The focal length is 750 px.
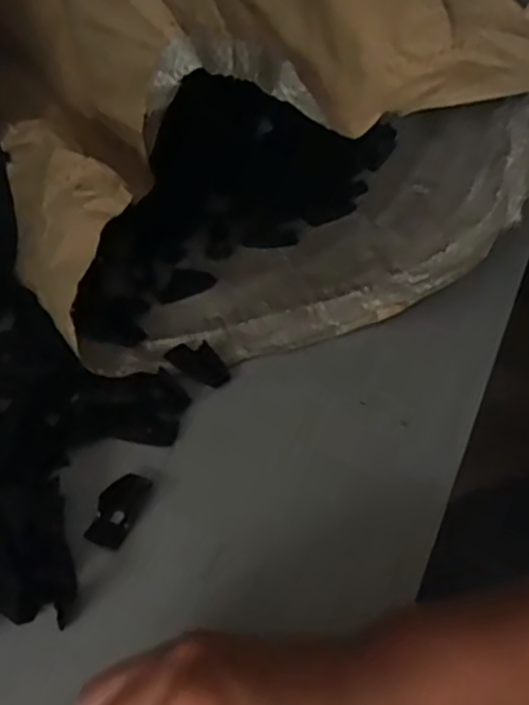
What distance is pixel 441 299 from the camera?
484mm

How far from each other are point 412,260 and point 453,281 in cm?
4.0

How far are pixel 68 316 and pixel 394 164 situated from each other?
304 millimetres

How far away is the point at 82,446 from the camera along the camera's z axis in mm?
412

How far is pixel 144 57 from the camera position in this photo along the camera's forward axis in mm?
406

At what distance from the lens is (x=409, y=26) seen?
1.508ft

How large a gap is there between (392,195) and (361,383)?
0.607 ft

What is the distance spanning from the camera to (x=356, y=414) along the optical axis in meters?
0.446

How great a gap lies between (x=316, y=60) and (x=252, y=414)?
222 millimetres

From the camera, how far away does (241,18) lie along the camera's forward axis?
41.6 centimetres

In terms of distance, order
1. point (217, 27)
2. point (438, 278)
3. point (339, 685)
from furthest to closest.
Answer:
point (438, 278) → point (217, 27) → point (339, 685)

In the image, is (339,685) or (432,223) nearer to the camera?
(339,685)

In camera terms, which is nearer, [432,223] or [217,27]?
[217,27]

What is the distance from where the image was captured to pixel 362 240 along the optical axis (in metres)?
0.547

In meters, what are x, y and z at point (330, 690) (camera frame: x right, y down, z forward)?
(0.023, 0.116, 0.268)

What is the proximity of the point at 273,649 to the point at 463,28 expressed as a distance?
37.4 cm

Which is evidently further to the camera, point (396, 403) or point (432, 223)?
point (432, 223)

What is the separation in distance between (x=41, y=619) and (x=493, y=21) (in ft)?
1.383

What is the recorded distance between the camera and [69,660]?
33.4 centimetres

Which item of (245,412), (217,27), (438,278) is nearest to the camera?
(217,27)

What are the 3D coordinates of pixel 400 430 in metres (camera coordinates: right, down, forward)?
(0.079, 0.045, 0.440)

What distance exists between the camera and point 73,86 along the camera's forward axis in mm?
473

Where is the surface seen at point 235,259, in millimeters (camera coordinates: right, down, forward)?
(-21, -69, 547)
